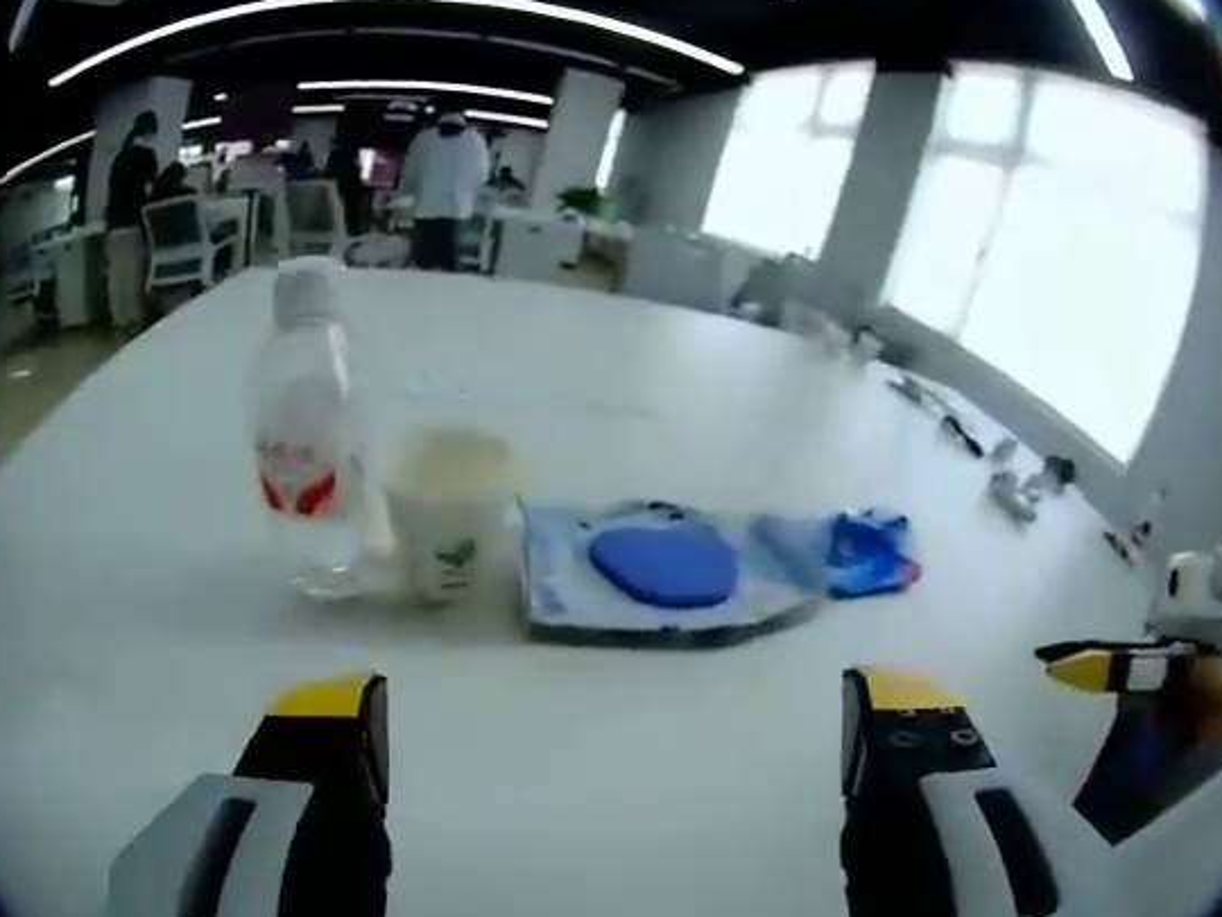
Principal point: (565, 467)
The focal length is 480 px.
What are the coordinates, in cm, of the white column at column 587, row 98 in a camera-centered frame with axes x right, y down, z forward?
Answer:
-9.9, -448.7, 445.8
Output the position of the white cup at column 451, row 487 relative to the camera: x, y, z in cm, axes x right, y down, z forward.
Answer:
-6.9, 0.7, 22.2
